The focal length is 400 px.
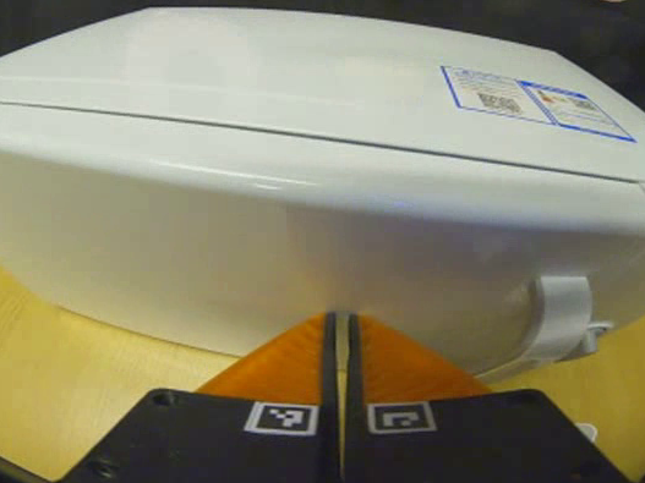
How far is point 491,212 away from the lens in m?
0.094

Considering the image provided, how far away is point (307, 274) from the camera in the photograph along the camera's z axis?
4.99 inches

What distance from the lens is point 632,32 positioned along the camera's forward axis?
346mm

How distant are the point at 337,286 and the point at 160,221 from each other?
2.43 inches

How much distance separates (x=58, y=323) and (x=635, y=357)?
1.874ft

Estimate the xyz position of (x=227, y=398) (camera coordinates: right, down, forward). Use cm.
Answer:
(-2.3, 4.4, 8.6)

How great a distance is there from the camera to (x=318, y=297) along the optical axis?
0.462 ft

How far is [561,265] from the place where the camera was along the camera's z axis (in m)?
0.111

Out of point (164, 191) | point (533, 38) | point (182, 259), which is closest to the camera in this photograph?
point (164, 191)

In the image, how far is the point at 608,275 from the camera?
0.116 m

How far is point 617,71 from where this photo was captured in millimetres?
398

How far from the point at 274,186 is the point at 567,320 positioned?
107 millimetres

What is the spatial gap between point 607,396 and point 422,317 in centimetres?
31.0

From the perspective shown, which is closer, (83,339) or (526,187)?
(526,187)

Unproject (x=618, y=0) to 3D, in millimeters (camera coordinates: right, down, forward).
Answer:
(402, -342, 311)

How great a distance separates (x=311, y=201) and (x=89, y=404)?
289 mm

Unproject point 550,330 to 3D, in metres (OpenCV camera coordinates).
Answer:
(0.074, 0.038, 0.113)

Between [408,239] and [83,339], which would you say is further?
[83,339]

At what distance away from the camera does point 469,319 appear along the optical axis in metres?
0.148

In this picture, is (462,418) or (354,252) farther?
(354,252)

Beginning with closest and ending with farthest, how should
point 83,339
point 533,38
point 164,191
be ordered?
1. point 164,191
2. point 83,339
3. point 533,38

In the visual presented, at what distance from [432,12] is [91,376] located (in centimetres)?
56.7

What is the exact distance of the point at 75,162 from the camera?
0.317ft
